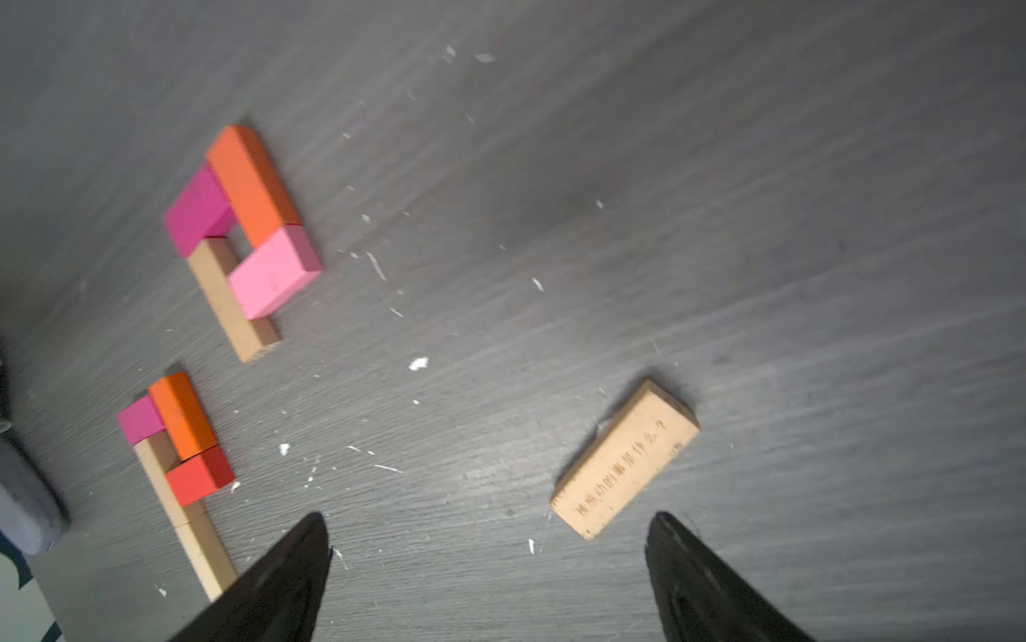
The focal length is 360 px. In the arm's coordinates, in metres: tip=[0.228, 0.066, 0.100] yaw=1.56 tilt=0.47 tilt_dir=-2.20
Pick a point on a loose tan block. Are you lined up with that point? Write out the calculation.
Loose tan block: at (624, 459)
Going straight down, the gripper lands at: (568, 397)
Error right in the image ≈ 0.028 m
Error up in the image ≈ -0.019 m
Image right, in the arm's axes = (cos(yaw), sin(yaw)) = (cos(1.56), sin(1.56)) = (0.011, 1.000)
Image up, in the arm's axes = (-sin(yaw), cos(yaw)) = (-1.000, 0.011)
Move = error right * image right + error up * image up = 0.028 * (0.011, 1.000) + (-0.019) * (-1.000, 0.011) = (0.019, 0.028) m
New position = tip + move = (0.228, 0.066) + (0.019, 0.028) = (0.247, 0.094) m
Length of the move = sqrt(0.019^2 + 0.028^2) = 0.034 m
Lined up (within 0.02 m)? 0.034 >= 0.02, so no
